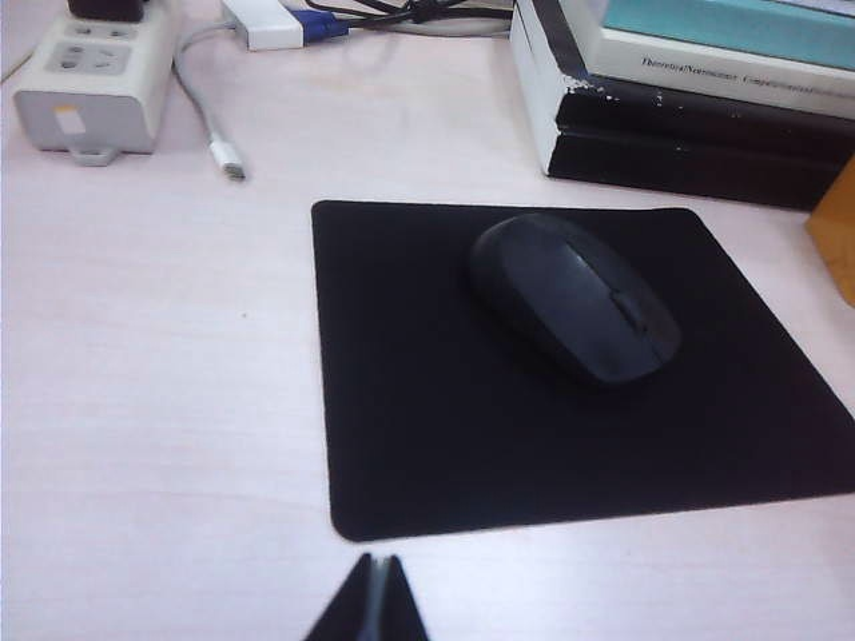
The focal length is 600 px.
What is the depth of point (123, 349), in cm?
22.6
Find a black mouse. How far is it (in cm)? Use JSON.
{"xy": [575, 297], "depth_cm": 23.8}
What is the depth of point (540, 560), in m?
0.19
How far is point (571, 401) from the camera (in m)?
0.24
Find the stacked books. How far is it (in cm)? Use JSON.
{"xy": [695, 94], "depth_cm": 35.9}
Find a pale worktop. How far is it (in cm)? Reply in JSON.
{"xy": [147, 401], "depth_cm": 21.2}
